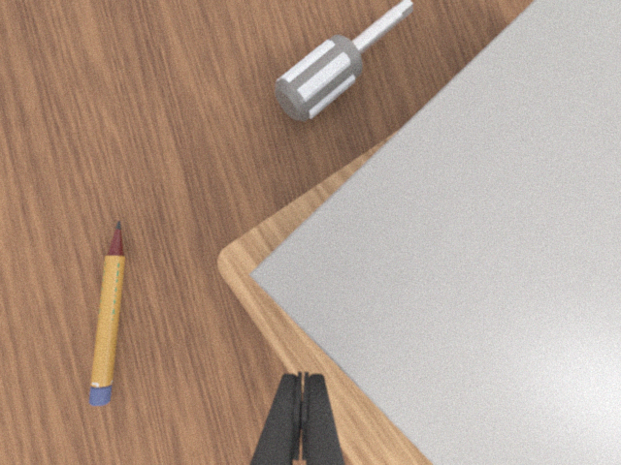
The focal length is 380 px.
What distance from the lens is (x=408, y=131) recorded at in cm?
15.3

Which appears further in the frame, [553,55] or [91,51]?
[91,51]

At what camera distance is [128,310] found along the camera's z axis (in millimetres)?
200

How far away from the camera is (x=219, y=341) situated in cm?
20.3

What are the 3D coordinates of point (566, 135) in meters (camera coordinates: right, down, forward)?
(0.108, -0.041, 0.160)

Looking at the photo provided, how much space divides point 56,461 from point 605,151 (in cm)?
29.2

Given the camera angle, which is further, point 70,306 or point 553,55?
point 70,306

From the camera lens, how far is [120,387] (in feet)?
0.640

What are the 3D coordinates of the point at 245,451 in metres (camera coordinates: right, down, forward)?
(-0.034, 0.114, 0.197)

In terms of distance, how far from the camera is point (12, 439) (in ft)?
0.614

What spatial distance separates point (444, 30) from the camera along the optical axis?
24.0 centimetres

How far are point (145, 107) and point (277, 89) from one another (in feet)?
0.251

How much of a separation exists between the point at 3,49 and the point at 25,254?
115mm

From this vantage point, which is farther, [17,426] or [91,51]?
[91,51]

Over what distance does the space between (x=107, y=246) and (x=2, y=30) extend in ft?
0.447

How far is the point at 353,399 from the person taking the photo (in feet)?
0.675

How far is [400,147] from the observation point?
0.152 meters
